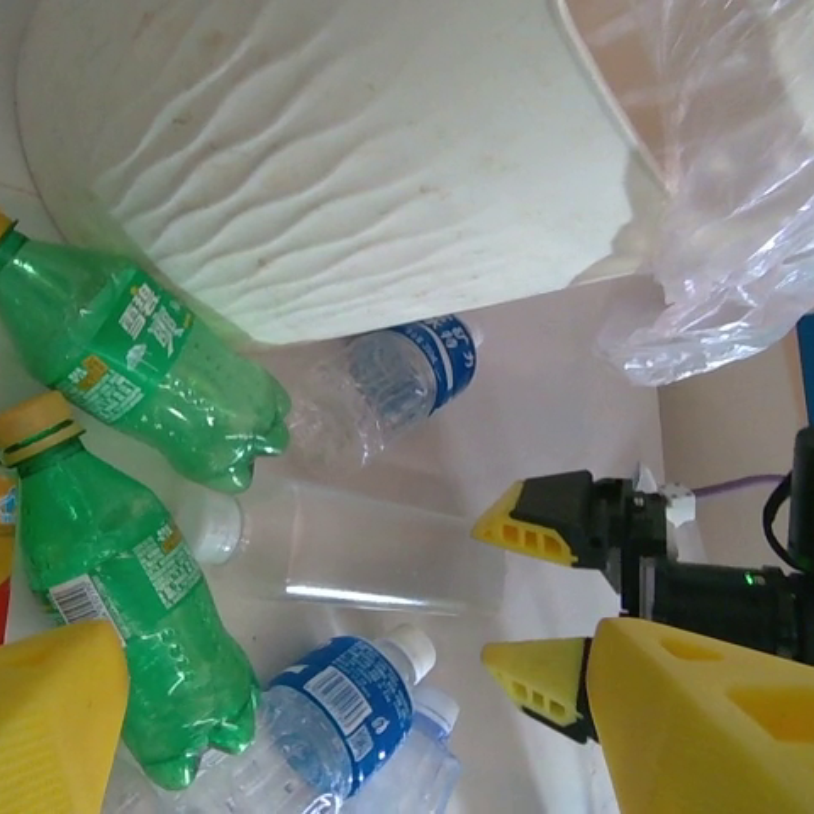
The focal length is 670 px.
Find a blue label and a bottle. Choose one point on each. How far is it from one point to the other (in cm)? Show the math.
Blue label: at (346, 677), depth ≈ 31.5 cm
Bottle: at (100, 331), depth ≈ 25.1 cm
Offset in the image plane ≈ 18.2 cm
Depth offset = 31.5 − 25.1 = 6.4 cm
Straight-line distance = √(offset in the image plane² + depth offset²) = √(18.2² + 6.4²) = 19.3 cm
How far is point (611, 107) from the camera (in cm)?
14.3
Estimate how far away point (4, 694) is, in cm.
7.0
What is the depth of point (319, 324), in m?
0.292
